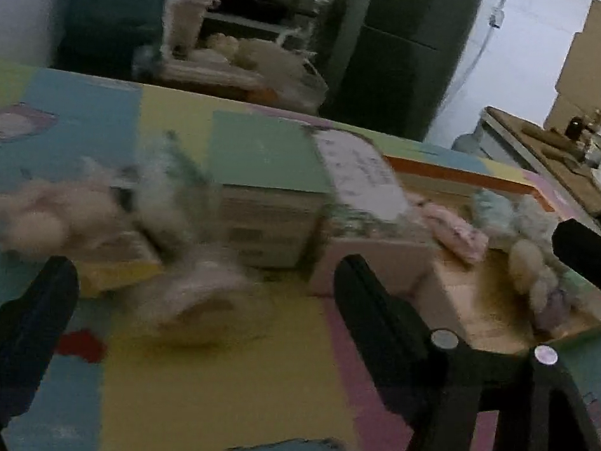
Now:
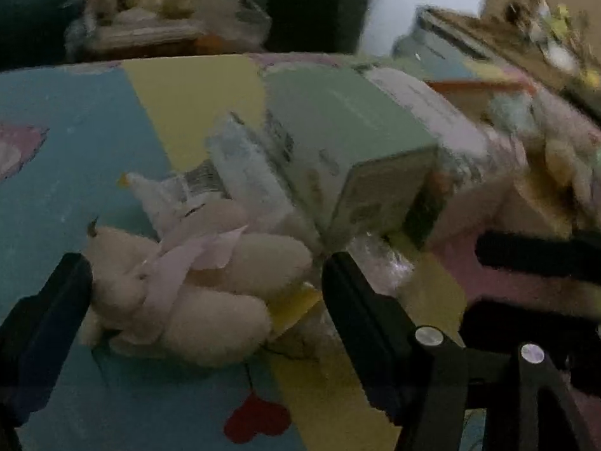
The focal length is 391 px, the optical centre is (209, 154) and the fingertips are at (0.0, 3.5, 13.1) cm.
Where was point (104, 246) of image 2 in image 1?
[38, 198]
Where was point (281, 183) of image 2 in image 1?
[173, 187]
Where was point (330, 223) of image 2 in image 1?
[211, 232]
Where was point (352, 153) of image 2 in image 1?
[229, 177]
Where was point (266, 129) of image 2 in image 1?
[205, 154]
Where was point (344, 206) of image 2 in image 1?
[219, 220]
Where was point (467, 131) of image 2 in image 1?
[389, 198]
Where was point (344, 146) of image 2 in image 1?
[228, 171]
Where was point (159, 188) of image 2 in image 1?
[102, 172]
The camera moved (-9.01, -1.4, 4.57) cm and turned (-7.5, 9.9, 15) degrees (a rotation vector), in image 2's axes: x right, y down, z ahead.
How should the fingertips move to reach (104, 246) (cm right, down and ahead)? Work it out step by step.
Match in image 1: (38, 198)
Lens distortion: too large to triangulate
Depth by eye ≈ 13.5 cm
Right of the camera ≈ -3.8 cm
Down from the camera ≈ 3.3 cm
Offset = (right, down, depth) − fingertips = (-3.8, 3.3, 13.5) − (0.0, 3.5, 13.1) = (-3.8, -0.2, 0.4) cm
Between the fingers? maybe
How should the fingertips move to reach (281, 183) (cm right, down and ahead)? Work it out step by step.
Match in image 1: (173, 187)
Lens distortion: small
Without the rotation = (173, 187) rotated by (7.5, -9.9, -15) degrees = (107, 154)
Parallax in x = 107 − 281 = -174 px
Pixels from centre = 107 − 209 = -102 px
Depth = (focal length × move right − pixels from centre × move ahead) / parallax = (391 × (-9.01) − (-102) × 4.57) / (-174) = (-3522.91 − (-466.14)) / (-174) = -3056.77 / (-174) = 17.6 cm
Right of the camera = (x − centre x) × depth / focal length = (281 − 209) × 17.6 / 391 = 3.2 cm
Down from the camera = (y − centre y) × depth / focal length = (183 − 154) × 17.6 / 391 = 1.3 cm
Offset = (right, down, depth) − fingertips = (3.2, 1.3, 17.6) − (0.0, 3.5, 13.1) = (3.2, -2.2, 4.5) cm
Between the fingers? no
